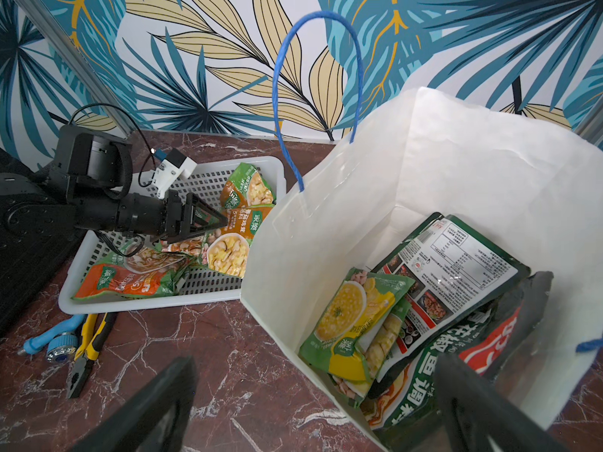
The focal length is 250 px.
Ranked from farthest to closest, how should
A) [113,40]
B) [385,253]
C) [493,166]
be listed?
[113,40]
[385,253]
[493,166]

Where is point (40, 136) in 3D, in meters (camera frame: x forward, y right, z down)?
(0.658, -0.645, -0.206)

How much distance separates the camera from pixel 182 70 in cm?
64.6

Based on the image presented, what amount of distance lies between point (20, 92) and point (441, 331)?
95.4cm

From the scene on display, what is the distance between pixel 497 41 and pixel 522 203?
342 mm

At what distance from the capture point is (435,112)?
276 mm

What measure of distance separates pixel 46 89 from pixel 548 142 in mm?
991

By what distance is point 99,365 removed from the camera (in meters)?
0.453

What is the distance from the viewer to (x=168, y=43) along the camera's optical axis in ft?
1.969

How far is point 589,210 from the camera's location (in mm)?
199

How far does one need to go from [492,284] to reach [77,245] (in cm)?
78.1

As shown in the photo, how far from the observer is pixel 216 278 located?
49.3cm

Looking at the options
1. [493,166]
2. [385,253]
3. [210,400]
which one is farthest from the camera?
[385,253]

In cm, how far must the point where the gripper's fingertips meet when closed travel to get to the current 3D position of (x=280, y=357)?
35.1

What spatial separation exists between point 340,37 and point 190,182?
409mm

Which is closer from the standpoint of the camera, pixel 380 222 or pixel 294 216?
pixel 294 216

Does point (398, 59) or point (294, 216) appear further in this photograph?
point (398, 59)

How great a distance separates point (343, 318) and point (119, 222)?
1.148 feet

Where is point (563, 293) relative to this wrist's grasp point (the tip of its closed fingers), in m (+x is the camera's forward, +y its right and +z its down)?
(0.087, 0.193, -0.002)

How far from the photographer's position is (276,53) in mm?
553

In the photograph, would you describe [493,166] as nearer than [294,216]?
No

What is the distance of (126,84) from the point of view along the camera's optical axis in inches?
28.68

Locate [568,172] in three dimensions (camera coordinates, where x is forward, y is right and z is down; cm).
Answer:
(21.6, 24.1, -4.5)

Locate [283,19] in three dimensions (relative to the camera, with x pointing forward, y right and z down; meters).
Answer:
(0.498, -0.034, -0.381)

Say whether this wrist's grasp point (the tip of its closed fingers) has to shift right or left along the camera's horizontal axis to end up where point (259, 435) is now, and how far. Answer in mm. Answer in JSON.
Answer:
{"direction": "left", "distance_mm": 64}

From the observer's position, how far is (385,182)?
1.212 ft

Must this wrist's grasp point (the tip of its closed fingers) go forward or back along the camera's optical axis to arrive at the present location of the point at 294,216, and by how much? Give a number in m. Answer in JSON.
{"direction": "forward", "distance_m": 0.145}
